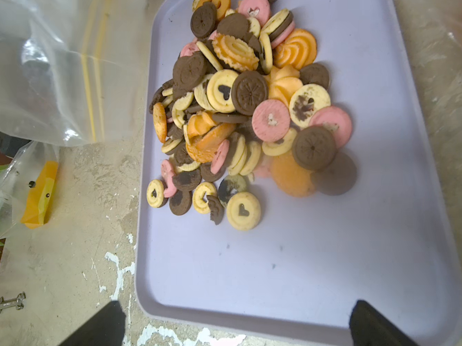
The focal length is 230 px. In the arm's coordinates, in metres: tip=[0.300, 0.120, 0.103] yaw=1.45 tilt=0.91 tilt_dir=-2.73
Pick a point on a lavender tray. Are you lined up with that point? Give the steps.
Lavender tray: pixel (301, 262)
Going straight down, the gripper lands at: (305, 289)
Gap right in the picture ≈ -0.001 m
Gap up in the picture ≈ 0.017 m
Picture right, in the arm's axes = (cos(yaw), sin(yaw)) = (cos(1.45), sin(1.45)) = (0.121, 0.993)
Picture up, in the arm's axes = (-sin(yaw), cos(yaw)) = (-0.993, 0.121)
Move = gap right × picture right + gap up × picture up = -0.001 × (0.121, 0.993) + 0.017 × (-0.993, 0.121) = (-0.017, 0.001) m
New position = tip + move = (0.300, 0.120) + (-0.017, 0.001) = (0.283, 0.121) m
Length of the move = √((-0.017)² + 0.001²) = 0.017 m
Lined up (within 0.02 m)? 0.017 < 0.02, so yes
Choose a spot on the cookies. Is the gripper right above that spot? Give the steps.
Cookies: pixel (246, 101)
Going straight down, the gripper lands at: (305, 289)
Gap right in the picture ≈ -0.023 m
Gap up in the picture ≈ 0.129 m
Picture right, in the arm's axes = (cos(yaw), sin(yaw)) = (cos(1.45), sin(1.45)) = (0.121, 0.993)
Picture up, in the arm's axes = (-sin(yaw), cos(yaw)) = (-0.993, 0.121)
Move = gap right × picture right + gap up × picture up = -0.023 × (0.121, 0.993) + 0.129 × (-0.993, 0.121) = (-0.131, -0.007) m
New position = tip + move = (0.300, 0.120) + (-0.131, -0.007) = (0.169, 0.113) m
Length of the move = √((-0.131)² + (-0.007)²) = 0.131 m
Lined up (within 0.02 m)? 0.131 ≥ 0.02, so no
